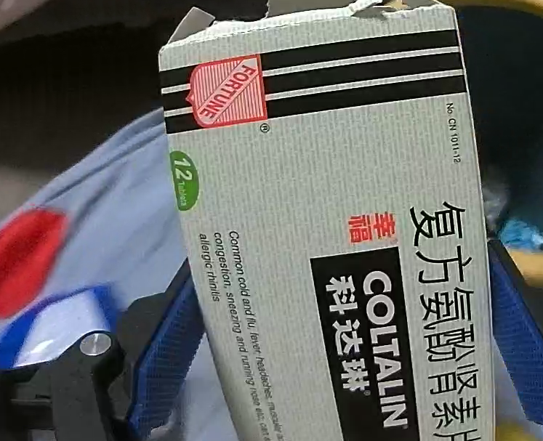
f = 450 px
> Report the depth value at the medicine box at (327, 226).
approximately 9.4 centimeters
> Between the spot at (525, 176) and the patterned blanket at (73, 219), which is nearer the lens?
the patterned blanket at (73, 219)
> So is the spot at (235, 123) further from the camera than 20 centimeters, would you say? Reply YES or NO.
NO
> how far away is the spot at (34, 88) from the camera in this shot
approximately 69.5 centimeters
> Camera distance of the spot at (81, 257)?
approximately 27.5 centimeters
